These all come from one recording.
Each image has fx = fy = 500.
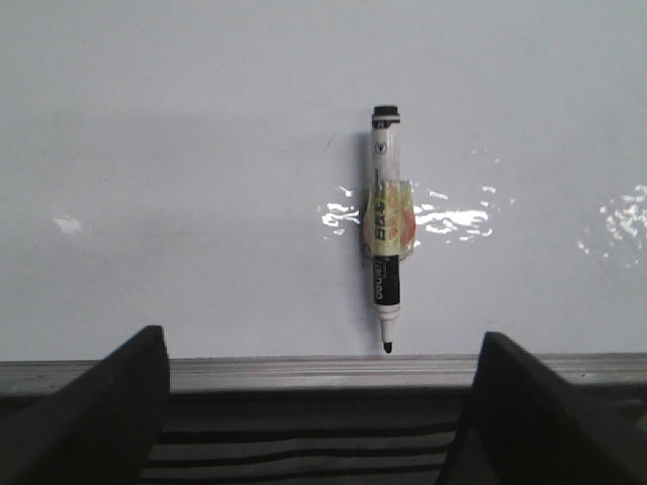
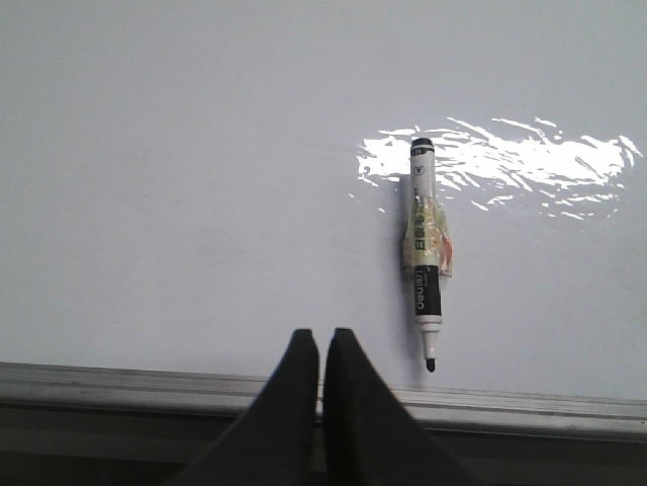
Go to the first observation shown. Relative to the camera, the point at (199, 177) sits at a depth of 11 inches.
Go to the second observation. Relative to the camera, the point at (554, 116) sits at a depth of 14 inches.
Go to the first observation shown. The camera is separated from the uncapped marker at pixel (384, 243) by 10 inches.
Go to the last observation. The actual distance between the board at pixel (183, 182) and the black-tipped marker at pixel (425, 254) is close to 6 inches.
